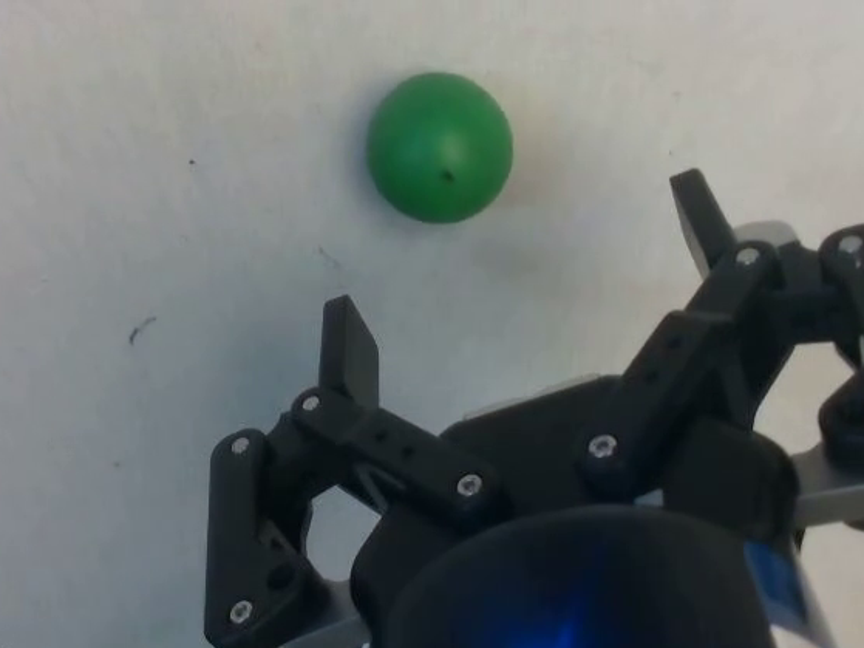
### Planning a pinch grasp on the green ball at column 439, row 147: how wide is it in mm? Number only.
43

